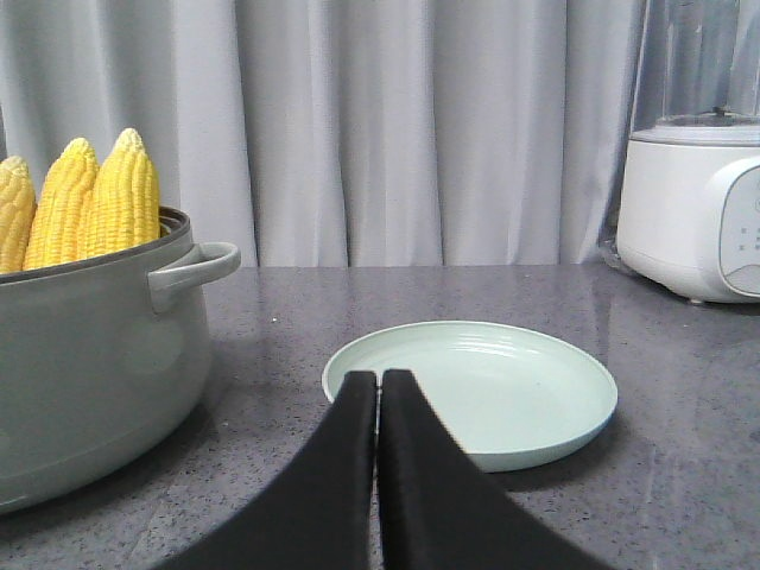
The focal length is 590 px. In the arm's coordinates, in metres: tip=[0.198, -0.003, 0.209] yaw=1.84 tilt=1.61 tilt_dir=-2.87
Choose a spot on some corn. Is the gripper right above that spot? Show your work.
Corn: pixel (17, 189)
Going straight down, the gripper lands: below the picture
Gap right in the picture ≈ -0.263 m
Gap up in the picture ≈ 0.331 m
Picture right, in the arm's axes = (cos(yaw), sin(yaw)) = (cos(1.84), sin(1.84)) = (-0.266, 0.964)
Picture up, in the arm's axes = (-sin(yaw), cos(yaw)) = (-0.964, -0.266)
Move = gap right * picture right + gap up * picture up = -0.263 * (-0.266, 0.964) + 0.331 * (-0.964, -0.266) = (-0.249, -0.342) m
Goal = tip + move = (0.198, -0.003) + (-0.249, -0.342) = (-0.051, -0.345) m
Distance to move = sqrt((-0.249)^2 + (-0.342)^2) = 0.423 m
Lined up (within 0.02 m)? 0.423 >= 0.02, so no
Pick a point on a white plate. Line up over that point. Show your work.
White plate: pixel (520, 397)
Going straight down, the gripper lands: below the picture
Gap right in the picture ≈ 0.098 m
Gap up in the picture ≈ 0.264 m
Picture right, in the arm's axes = (cos(yaw), sin(yaw)) = (cos(1.84), sin(1.84)) = (-0.266, 0.964)
Picture up, in the arm's axes = (-sin(yaw), cos(yaw)) = (-0.964, -0.266)
Move = gap right * picture right + gap up * picture up = 0.098 * (-0.266, 0.964) + 0.264 * (-0.964, -0.266) = (-0.281, 0.024) m
Goal = tip + move = (0.198, -0.003) + (-0.281, 0.024) = (-0.083, 0.021) m
Distance to move = sqrt((-0.281)^2 + 0.024^2) = 0.282 m
Lined up before the move (within 0.02 m)? 0.282 >= 0.02, so no
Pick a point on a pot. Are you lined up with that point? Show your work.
Pot: pixel (107, 353)
Going straight down, the gripper lands: below the picture
Gap right in the picture ≈ -0.144 m
Gap up in the picture ≈ 0.180 m
Picture right, in the arm's axes = (cos(yaw), sin(yaw)) = (cos(1.84), sin(1.84)) = (-0.266, 0.964)
Picture up, in the arm's axes = (-sin(yaw), cos(yaw)) = (-0.964, -0.266)
Move = gap right * picture right + gap up * picture up = -0.144 * (-0.266, 0.964) + 0.180 * (-0.964, -0.266) = (-0.135, -0.187) m
Goal = tip + move = (0.198, -0.003) + (-0.135, -0.187) = (0.063, -0.190) m
Distance to move = sqrt((-0.135)^2 + (-0.187)^2) = 0.231 m
Lined up (within 0.02 m)? 0.231 >= 0.02, so no
